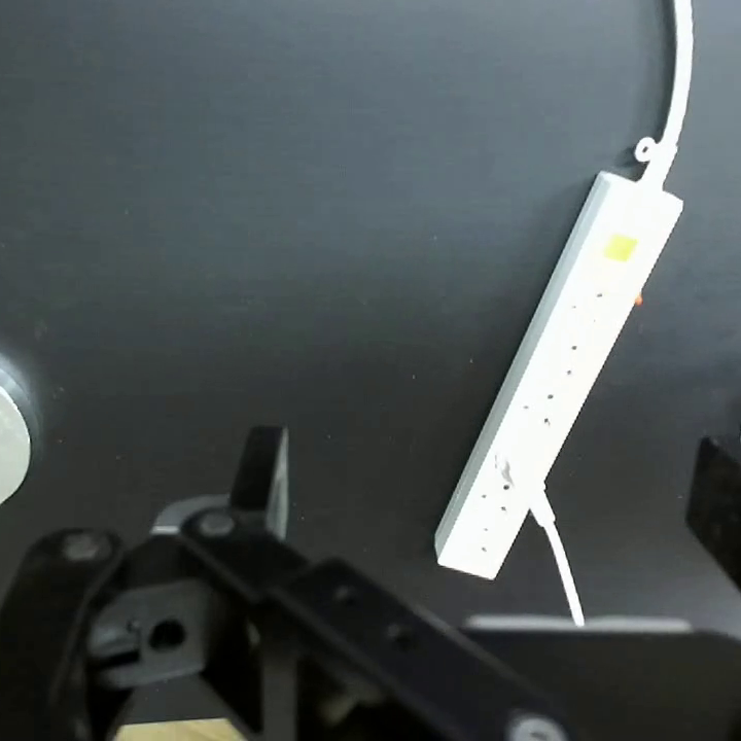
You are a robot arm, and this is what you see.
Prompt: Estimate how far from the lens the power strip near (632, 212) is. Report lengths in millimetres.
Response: 501 mm

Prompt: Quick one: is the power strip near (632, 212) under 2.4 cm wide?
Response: no

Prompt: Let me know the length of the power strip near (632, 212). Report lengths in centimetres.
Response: 33.8 cm

